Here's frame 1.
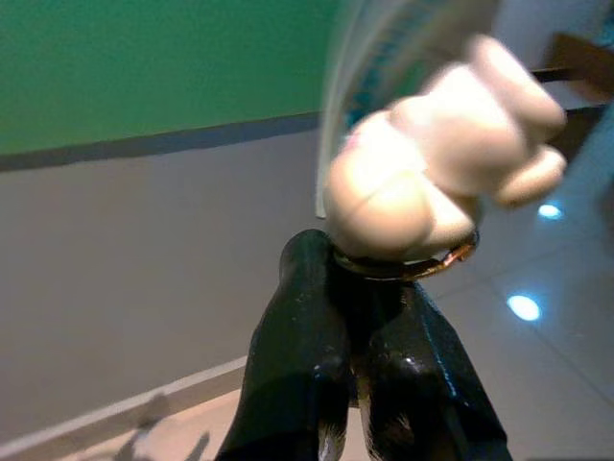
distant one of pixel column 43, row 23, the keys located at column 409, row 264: Pixel column 43, row 23
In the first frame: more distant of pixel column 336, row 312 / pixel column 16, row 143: Pixel column 16, row 143
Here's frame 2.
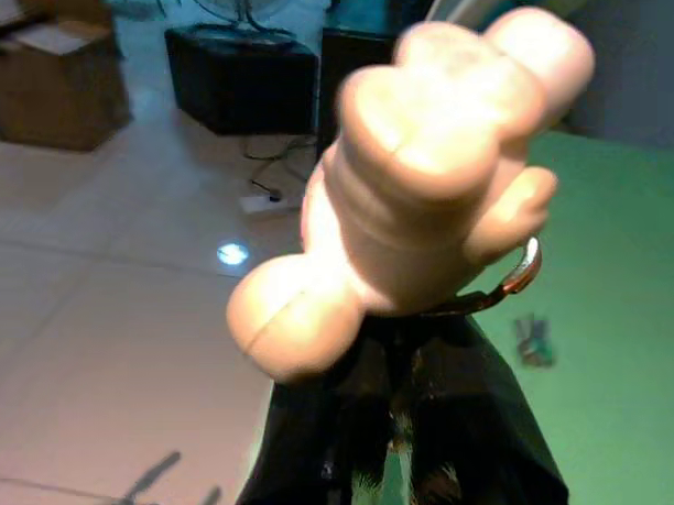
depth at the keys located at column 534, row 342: 31.2 centimeters
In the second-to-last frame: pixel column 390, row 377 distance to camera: 6.1 centimeters
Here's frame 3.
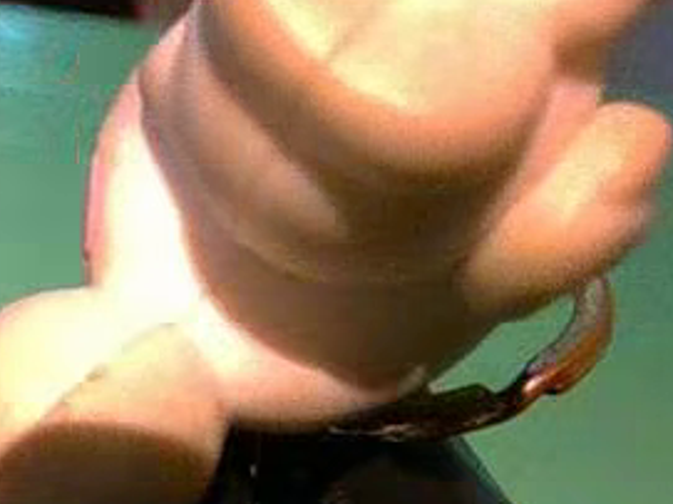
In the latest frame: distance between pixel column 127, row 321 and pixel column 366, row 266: 1.5 centimeters
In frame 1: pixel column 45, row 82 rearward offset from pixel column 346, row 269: 25.0 centimeters
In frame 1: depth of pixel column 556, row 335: 92.7 centimeters
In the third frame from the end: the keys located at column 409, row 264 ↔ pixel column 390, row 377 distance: 1.9 centimeters
